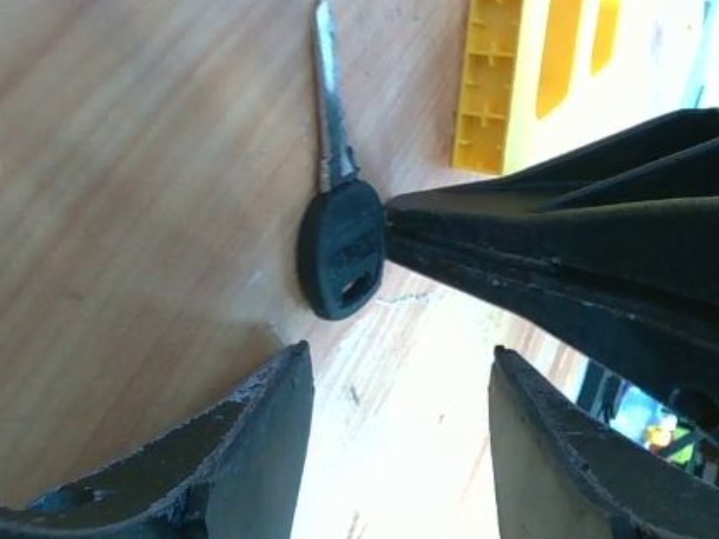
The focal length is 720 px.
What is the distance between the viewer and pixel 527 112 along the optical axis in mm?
200

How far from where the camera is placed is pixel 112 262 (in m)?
0.106

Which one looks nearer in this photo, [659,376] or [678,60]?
[659,376]

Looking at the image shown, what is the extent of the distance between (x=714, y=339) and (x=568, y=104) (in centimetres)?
13.5

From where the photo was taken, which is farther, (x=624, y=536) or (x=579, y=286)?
(x=579, y=286)

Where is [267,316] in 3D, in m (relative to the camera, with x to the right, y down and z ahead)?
(-0.018, 0.009, 0.142)

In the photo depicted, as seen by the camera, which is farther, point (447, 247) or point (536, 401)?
point (447, 247)

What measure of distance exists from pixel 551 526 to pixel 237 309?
0.070 meters

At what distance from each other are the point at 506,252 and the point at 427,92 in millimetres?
56

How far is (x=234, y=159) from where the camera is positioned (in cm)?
12.4

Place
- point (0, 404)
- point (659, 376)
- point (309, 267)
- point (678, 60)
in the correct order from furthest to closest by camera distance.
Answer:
point (678, 60) > point (309, 267) > point (659, 376) > point (0, 404)

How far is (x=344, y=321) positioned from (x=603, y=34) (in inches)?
6.67

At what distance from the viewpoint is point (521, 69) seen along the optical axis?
190 mm

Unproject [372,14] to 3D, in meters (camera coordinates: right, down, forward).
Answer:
(0.003, -0.053, 0.151)

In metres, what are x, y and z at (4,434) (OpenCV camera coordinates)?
(-0.047, 0.022, 0.097)

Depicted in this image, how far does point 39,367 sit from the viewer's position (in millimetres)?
99

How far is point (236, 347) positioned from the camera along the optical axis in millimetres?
135

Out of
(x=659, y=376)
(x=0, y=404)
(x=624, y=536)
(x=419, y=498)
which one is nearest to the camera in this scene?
(x=624, y=536)

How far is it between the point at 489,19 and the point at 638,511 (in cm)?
15.1

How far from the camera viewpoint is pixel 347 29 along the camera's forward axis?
0.475ft

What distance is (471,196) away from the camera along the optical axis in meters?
0.165

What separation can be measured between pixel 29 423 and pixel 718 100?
73.1 centimetres

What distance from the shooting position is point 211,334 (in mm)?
128
